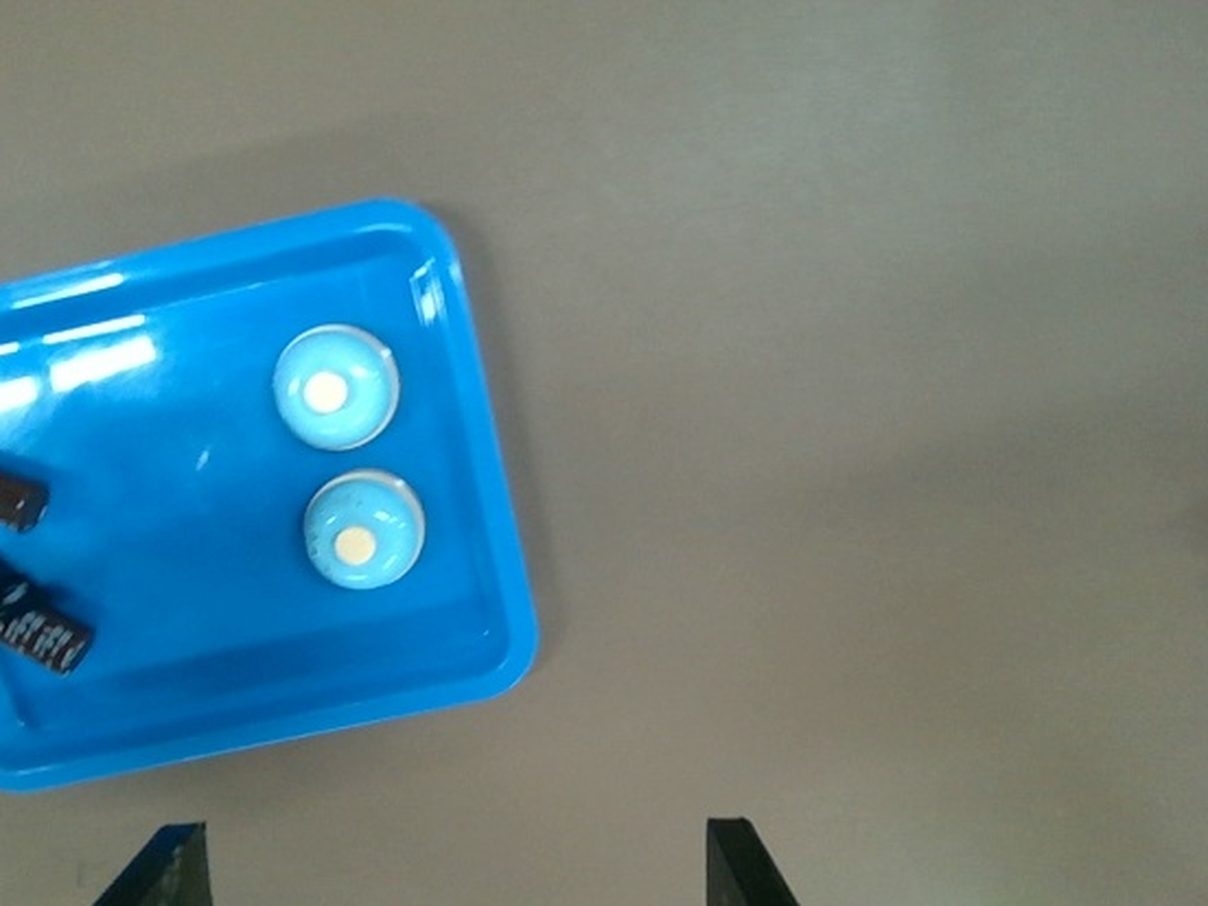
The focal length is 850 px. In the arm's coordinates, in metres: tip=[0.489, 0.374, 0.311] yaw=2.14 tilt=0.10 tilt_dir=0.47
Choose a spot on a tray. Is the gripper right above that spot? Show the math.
Tray: pixel (110, 381)
Where the gripper would land: (492, 526)
Error right in the image ≈ -0.203 m
Error up in the image ≈ 0.075 m
Image right, in the arm's axes = (cos(yaw), sin(yaw)) = (cos(2.14), sin(2.14)) = (-0.539, 0.842)
Image up, in the arm's axes = (-sin(yaw), cos(yaw)) = (-0.842, -0.539)
Move = error right * image right + error up * image up = -0.203 * (-0.539, 0.842) + 0.075 * (-0.842, -0.539) = (0.046, -0.211) m
Goal = tip + move = (0.489, 0.374) + (0.046, -0.211) = (0.535, 0.163) m
Length of the move = sqrt(0.046^2 + (-0.211)^2) = 0.216 m
Lined up (within 0.02 m)? 0.216 >= 0.02, so no
